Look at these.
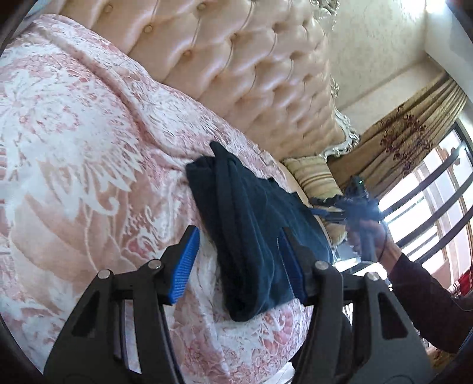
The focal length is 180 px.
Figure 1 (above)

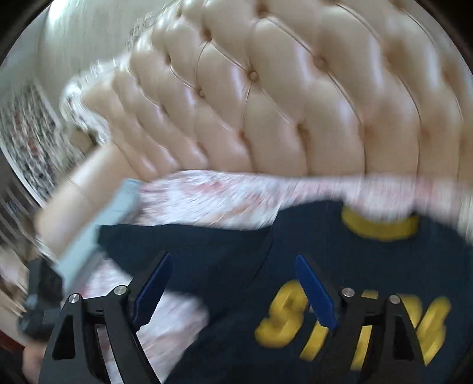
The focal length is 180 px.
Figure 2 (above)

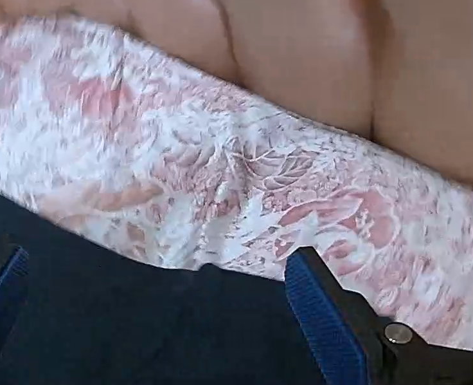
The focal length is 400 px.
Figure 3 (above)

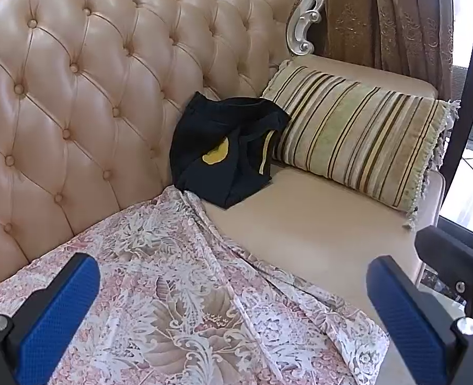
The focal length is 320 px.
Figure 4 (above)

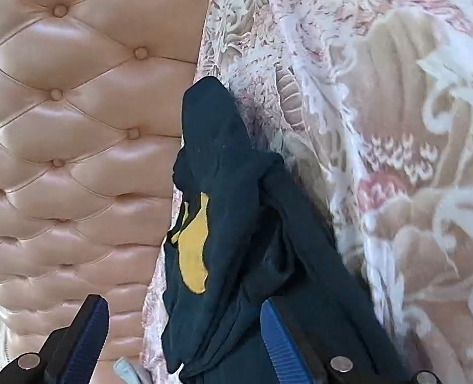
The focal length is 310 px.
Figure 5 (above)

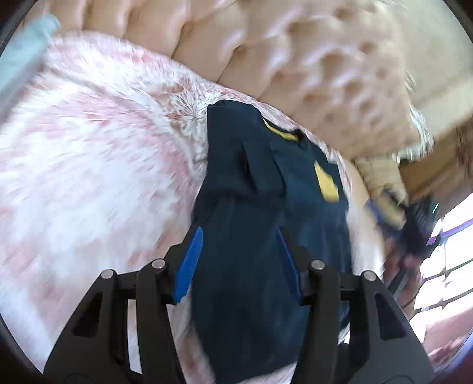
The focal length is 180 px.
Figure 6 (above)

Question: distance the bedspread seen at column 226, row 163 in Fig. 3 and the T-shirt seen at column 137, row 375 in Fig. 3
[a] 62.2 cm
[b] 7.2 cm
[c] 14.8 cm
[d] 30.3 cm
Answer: [c]

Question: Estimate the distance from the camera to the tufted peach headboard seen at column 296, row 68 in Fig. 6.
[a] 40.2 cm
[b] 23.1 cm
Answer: [a]

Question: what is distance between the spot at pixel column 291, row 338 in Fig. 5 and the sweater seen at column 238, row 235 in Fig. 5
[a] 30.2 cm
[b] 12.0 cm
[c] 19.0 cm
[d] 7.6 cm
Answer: [b]

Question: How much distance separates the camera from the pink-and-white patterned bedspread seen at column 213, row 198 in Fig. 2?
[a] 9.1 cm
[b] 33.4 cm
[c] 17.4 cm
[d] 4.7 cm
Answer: [b]

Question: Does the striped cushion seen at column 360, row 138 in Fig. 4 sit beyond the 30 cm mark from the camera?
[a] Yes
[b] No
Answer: [a]

